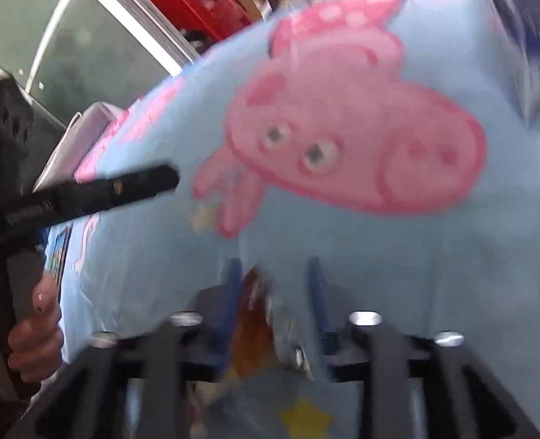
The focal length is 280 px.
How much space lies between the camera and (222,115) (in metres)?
0.33

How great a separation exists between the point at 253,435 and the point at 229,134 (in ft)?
0.91

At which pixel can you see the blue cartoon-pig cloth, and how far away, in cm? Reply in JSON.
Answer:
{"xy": [374, 241], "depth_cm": 15.6}

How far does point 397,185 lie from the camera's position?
0.16 meters

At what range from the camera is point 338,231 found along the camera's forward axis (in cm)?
17.2

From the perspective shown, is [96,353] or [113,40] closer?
[96,353]

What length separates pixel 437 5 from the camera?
200mm

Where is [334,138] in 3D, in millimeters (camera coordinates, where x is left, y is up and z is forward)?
(-50, 62, 205)

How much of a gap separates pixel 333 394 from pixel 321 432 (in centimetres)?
2.6

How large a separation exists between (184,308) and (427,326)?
184 mm

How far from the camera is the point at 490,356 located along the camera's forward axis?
0.09 m

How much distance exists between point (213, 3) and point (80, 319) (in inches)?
56.80

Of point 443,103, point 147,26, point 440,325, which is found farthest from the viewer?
point 147,26

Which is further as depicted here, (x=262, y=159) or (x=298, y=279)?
(x=262, y=159)

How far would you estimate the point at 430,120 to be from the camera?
0.16 metres

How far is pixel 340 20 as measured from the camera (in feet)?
0.94

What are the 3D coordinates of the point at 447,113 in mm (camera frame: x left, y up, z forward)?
(-123, 71, 155)

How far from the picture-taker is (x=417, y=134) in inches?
6.48
